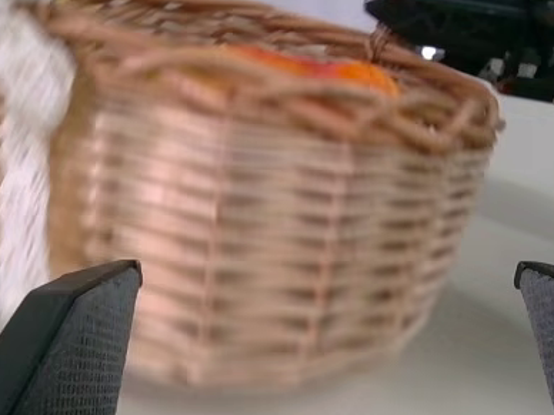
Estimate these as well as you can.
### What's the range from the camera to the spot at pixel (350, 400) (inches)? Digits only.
8.9

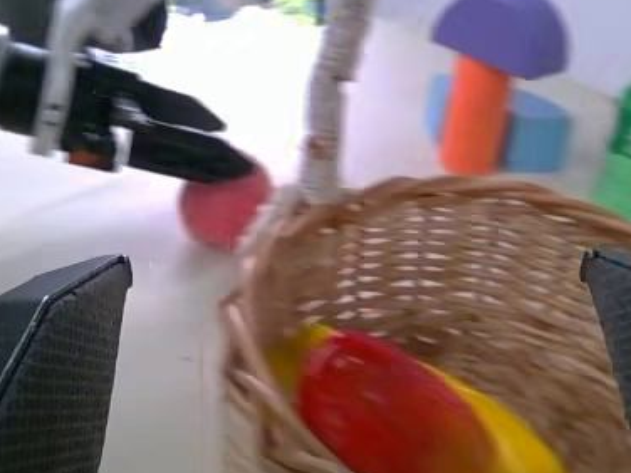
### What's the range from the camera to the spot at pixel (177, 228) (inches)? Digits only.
17.3

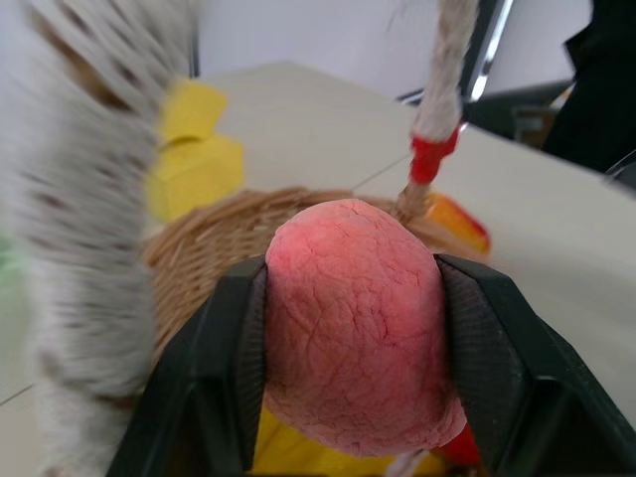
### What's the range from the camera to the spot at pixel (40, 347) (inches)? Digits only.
2.9

